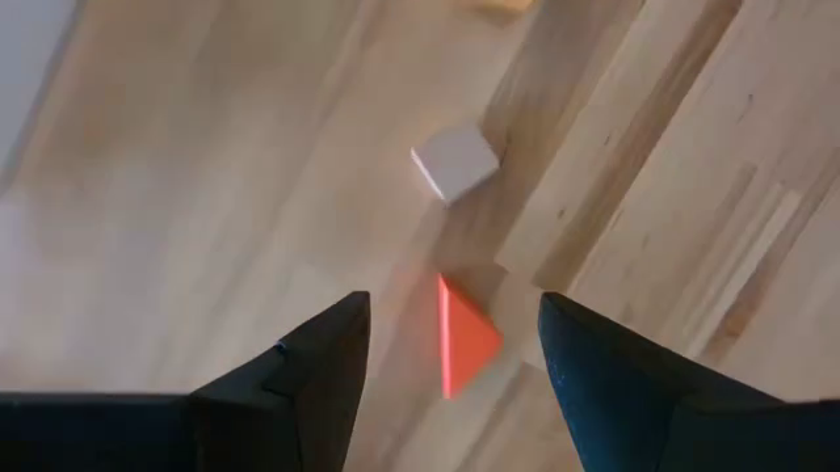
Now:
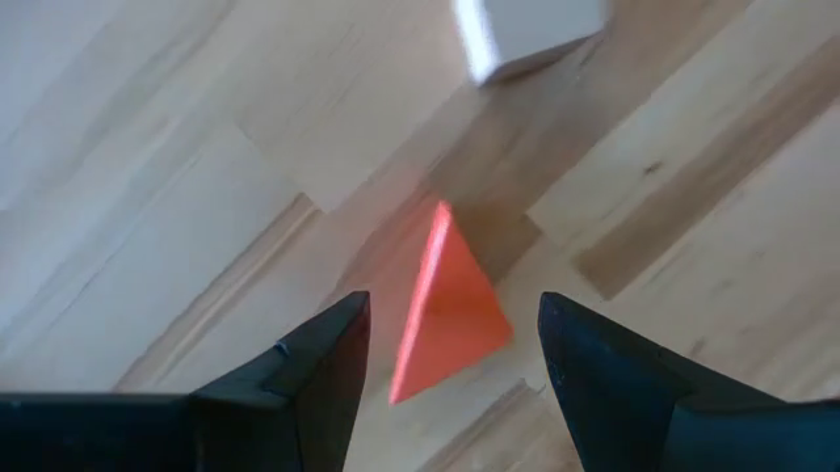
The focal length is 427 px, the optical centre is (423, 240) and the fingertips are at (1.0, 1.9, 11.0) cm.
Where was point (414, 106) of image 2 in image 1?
[405, 226]
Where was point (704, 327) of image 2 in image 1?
[626, 296]
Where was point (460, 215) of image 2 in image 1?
[453, 276]
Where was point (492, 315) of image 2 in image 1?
[489, 332]
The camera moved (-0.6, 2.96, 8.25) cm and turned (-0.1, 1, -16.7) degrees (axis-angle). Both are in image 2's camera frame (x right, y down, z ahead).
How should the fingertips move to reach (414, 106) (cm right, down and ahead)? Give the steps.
In image 1: (405, 226)
Lens distortion: small
Corrected for the turn = (405, 226) rotated by (0.1, -1, 16.7) degrees = (403, 220)
Disparity in y = 220 − 106 = 114 px
Pixels from centre = 220 − 240 = -20 px
Depth = (focal length × move down − pixels from centre × move ahead) / disparity = (427 × 2.96 − (-20) × 8.25) / 114 = (1263.92 − (-165)) / 114 = 1428.92 / 114 = 12.5 cm
Right of the camera = (x − centre x) × depth / focal length = (414 − 423) × 12.5 / 427 = -0.3 cm
Down from the camera = (y − centre y) × depth / focal length = (106 − 240) × 12.5 / 427 = -3.9 cm
From the fingertips = (right, down, depth) − fingertips = (-0.3, -3.9, 12.5) − (1.0, 1.9, 11.0) = (-1.3, -5.8, 1.5) cm
Between the fingers? no
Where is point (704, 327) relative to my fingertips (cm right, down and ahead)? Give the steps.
In image 1: (626, 296)
Lens distortion: small
Corrected for the turn = (626, 296) rotated by (0.1, -1, 16.7) degrees = (593, 349)
Disparity in x = 593 − 704 = -111 px
Pixels from centre = 593 − 423 = 170 px
Depth = (focal length × move right − pixels from centre × move ahead) / disparity = (427 × (-0.6) − 170 × 8.25) / (-111) = (-256.2 − 1402.5) / (-111) = -1658.7 / (-111) = 14.9 cm
Right of the camera = (x − centre x) × depth / focal length = (704 − 423) × 14.9 / 427 = 9.8 cm
Down from the camera = (y − centre y) × depth / focal length = (327 − 240) × 14.9 / 427 = 3.0 cm
From the fingertips = (right, down, depth) − fingertips = (9.8, 3.0, 14.9) − (1.0, 1.9, 11.0) = (8.8, 1.1, 3.9) cm
Between the fingers? no
